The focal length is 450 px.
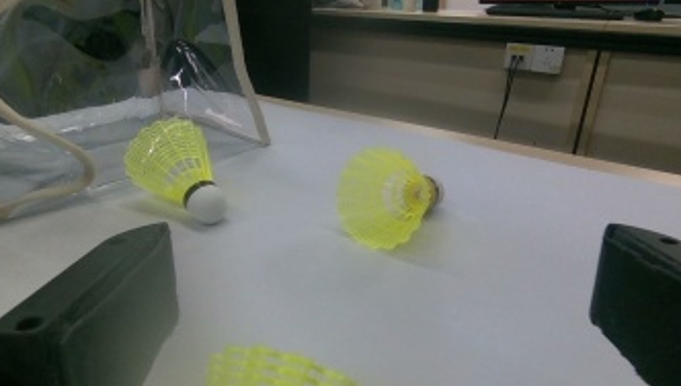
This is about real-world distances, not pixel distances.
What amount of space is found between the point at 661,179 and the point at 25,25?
556 mm

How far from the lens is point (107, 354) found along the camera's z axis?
0.216 feet

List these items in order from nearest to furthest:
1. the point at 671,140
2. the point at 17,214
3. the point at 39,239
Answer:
1. the point at 39,239
2. the point at 17,214
3. the point at 671,140

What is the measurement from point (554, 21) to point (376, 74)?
2.214 ft

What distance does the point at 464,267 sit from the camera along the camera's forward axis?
26.6 cm

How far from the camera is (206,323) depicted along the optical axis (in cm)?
21.8

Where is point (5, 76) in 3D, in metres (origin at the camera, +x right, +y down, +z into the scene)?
(-0.216, -0.075, 0.289)

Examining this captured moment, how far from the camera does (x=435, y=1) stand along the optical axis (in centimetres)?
186.7

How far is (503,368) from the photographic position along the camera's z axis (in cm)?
19.4

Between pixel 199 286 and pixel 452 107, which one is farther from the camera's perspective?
pixel 452 107

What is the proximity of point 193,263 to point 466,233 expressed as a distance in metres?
0.180

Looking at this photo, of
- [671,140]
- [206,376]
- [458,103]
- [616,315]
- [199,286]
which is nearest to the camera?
[616,315]

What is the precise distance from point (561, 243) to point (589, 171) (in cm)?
15.4

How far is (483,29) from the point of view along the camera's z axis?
1.426m

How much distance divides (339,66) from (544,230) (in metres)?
1.596

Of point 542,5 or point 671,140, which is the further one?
point 542,5

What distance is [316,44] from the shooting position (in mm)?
1823

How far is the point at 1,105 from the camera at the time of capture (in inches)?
10.46

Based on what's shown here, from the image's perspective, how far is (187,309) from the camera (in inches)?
8.95

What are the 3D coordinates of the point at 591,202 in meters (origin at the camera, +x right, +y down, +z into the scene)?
(0.200, 0.007, 0.350)

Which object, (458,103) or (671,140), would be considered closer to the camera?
(671,140)

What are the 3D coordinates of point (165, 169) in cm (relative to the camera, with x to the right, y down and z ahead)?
(-12.4, -1.7, 31.8)

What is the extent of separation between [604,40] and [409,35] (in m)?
0.636
